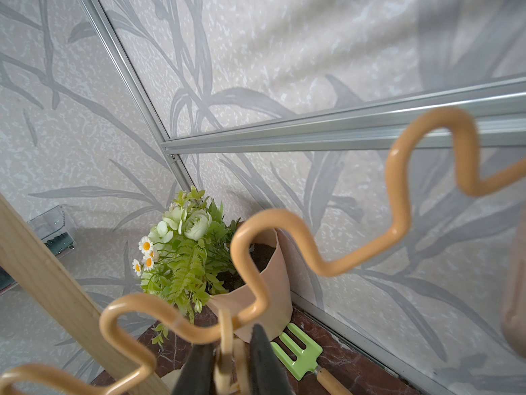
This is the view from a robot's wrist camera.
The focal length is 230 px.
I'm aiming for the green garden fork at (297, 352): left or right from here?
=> Right.
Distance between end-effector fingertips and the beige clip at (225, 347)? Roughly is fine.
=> 2 centimetres.
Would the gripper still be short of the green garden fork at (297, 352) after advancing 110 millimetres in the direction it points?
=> Yes.
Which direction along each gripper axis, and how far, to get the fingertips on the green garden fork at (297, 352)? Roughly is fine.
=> 13 centimetres right; 34 centimetres down; 21 centimetres forward.
